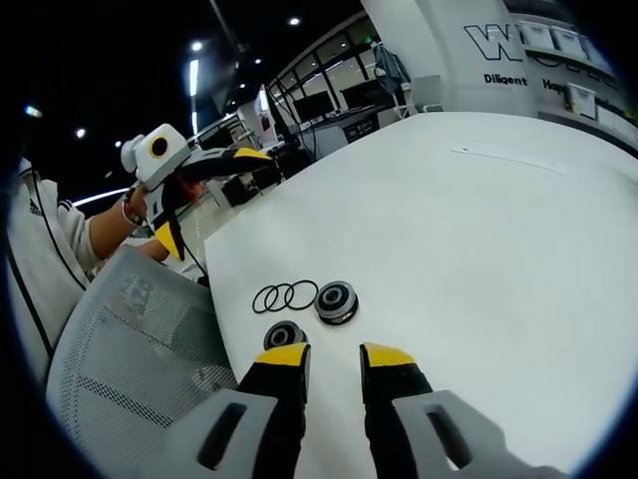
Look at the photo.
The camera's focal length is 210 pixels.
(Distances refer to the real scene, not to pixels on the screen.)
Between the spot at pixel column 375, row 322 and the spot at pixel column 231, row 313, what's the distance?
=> ~0.199 m
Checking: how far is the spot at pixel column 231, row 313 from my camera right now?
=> ~0.264 m
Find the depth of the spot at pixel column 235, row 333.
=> ~0.232 m
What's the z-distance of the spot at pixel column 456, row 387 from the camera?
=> ~0.104 m
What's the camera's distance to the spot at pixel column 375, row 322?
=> ~0.179 m
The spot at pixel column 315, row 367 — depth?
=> ~0.164 m
